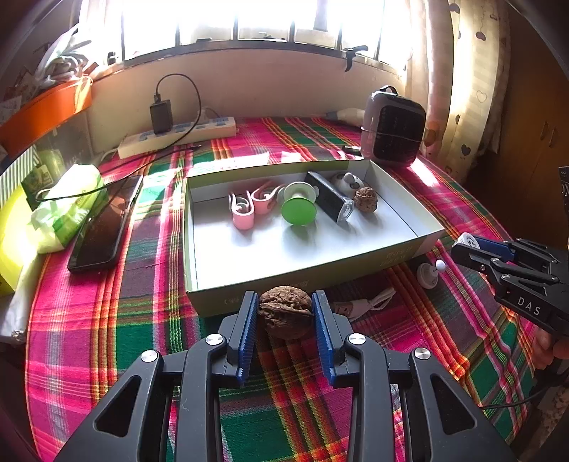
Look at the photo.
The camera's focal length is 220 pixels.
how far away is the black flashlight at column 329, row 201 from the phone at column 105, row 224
around 26.2 centimeters
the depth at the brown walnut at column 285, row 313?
around 10.5 centimeters
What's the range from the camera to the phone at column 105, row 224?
around 19.5 centimeters
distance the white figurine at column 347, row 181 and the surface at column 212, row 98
around 40.8 centimeters
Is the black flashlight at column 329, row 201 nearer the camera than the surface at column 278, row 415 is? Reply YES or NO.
NO
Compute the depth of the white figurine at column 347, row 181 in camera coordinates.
around 25.2 centimeters
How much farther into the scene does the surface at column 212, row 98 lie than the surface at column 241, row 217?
around 22.5 centimeters
